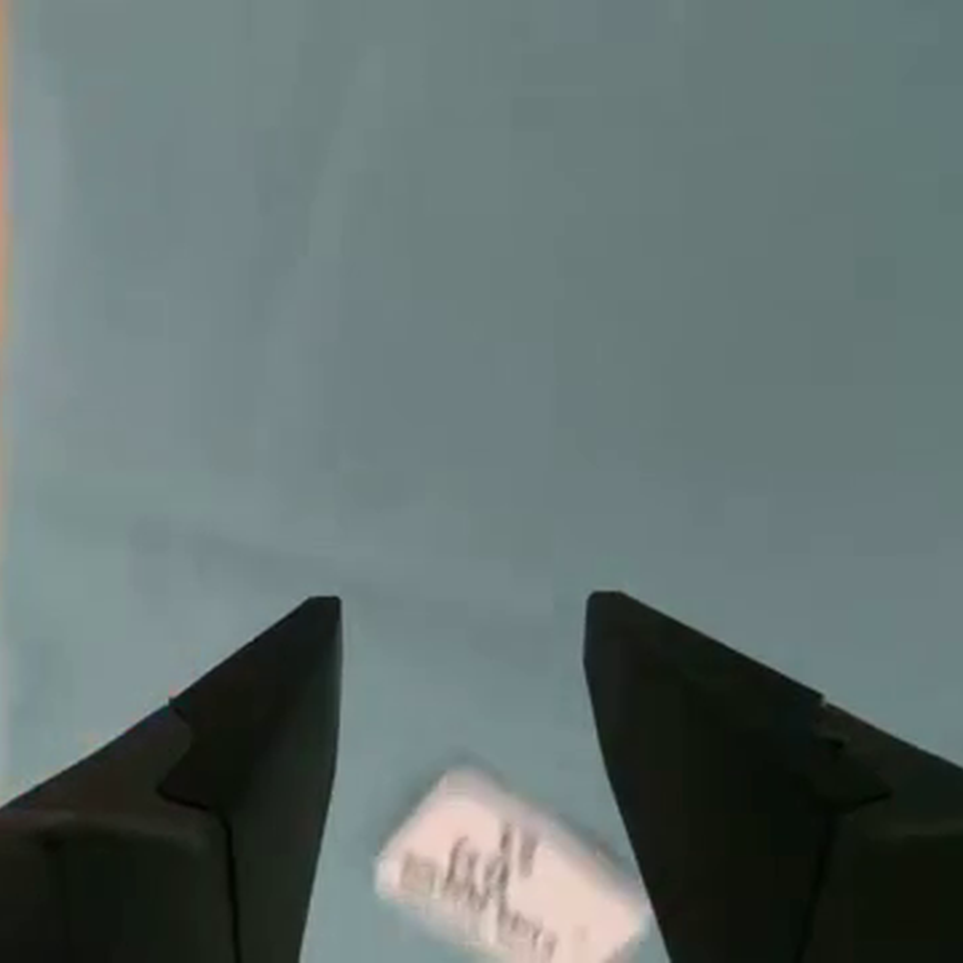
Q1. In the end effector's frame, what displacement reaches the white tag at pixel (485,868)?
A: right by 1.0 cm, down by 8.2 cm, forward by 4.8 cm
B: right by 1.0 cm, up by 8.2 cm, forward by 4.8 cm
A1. A

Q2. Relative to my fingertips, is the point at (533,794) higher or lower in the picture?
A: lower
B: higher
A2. A

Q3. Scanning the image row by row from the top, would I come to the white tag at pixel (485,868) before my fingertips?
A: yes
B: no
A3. B

